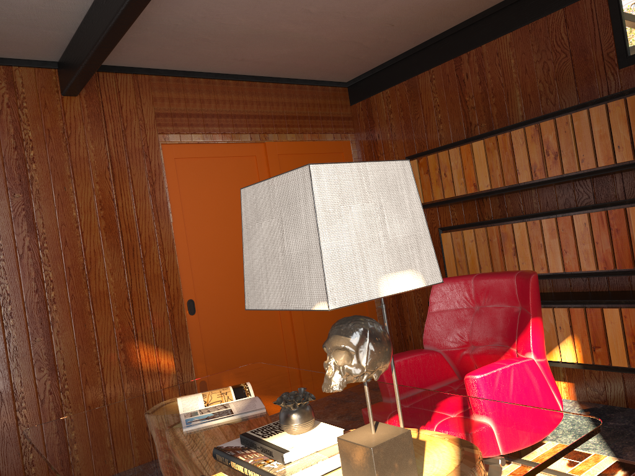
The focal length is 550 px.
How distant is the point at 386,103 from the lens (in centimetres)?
447

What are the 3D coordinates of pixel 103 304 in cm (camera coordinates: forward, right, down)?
(343, -134, 41)

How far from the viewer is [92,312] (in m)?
3.39

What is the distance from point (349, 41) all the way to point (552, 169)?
1648 millimetres

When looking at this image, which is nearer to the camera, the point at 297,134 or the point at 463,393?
the point at 463,393

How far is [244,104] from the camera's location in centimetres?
418

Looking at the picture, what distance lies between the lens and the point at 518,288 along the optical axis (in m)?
2.45

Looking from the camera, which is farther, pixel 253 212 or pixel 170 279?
pixel 170 279

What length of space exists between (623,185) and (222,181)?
261 cm

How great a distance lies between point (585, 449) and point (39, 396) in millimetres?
2974

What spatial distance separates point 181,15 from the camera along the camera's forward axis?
119 inches

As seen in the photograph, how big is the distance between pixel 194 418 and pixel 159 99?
8.15 ft

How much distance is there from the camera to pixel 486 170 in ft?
11.2

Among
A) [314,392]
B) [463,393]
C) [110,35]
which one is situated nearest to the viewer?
[314,392]

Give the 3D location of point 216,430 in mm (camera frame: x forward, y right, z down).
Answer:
(1894, -349, 663)

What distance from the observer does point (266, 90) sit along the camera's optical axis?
4313 millimetres

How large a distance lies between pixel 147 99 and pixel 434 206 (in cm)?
210

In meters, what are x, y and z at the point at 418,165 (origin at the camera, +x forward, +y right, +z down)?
(3.85, 0.71, -0.51)

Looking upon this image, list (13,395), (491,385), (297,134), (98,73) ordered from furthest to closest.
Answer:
1. (297,134)
2. (98,73)
3. (13,395)
4. (491,385)

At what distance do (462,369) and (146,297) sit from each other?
2062mm

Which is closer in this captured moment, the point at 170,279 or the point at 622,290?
the point at 622,290

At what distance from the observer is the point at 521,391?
6.93 ft

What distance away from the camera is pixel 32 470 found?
10.2 feet
